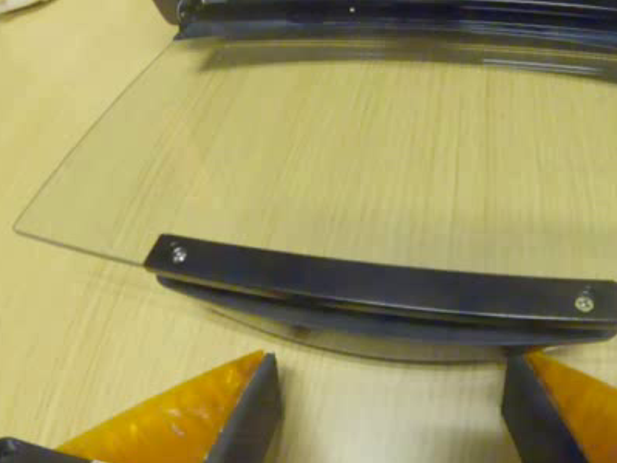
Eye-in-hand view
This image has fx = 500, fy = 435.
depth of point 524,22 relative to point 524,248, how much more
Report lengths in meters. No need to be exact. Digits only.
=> 0.04
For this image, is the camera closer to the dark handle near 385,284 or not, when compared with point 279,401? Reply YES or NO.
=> YES
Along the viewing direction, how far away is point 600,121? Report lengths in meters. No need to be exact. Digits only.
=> 0.19
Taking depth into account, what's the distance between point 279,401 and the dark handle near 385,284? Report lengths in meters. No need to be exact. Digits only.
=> 0.06
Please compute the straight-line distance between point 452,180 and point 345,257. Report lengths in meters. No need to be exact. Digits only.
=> 0.06
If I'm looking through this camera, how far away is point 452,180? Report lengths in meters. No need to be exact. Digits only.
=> 0.19
